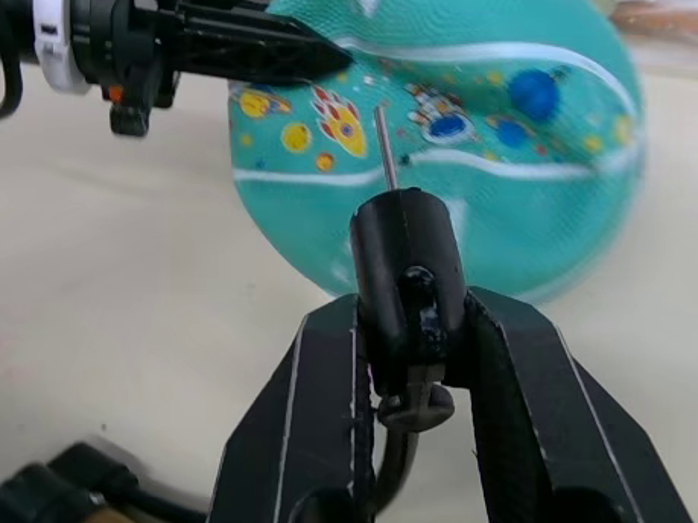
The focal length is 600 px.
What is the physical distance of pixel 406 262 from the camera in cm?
9.1

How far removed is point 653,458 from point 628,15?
1.705 ft

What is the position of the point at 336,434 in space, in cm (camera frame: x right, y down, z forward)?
(-0.1, 1.9, 6.4)

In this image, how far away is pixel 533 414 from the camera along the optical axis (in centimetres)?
6.4

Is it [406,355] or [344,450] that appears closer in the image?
[344,450]

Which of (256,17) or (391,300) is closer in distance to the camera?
(391,300)

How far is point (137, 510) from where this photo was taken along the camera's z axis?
0.711 ft

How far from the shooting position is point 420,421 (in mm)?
96

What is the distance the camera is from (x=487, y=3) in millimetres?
204

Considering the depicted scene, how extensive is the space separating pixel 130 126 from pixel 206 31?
4.7 centimetres

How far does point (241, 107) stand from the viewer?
25.8cm

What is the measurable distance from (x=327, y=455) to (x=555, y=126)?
0.172m

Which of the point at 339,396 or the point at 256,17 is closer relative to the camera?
the point at 339,396

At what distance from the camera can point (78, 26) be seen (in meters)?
0.221

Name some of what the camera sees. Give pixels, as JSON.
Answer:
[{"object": "needle", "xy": [385, 148]}]

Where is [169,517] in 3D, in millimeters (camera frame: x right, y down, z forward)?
(-65, 92, 212)

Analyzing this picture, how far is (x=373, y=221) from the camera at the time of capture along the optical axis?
0.098 metres

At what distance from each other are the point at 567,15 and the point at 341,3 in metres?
0.084
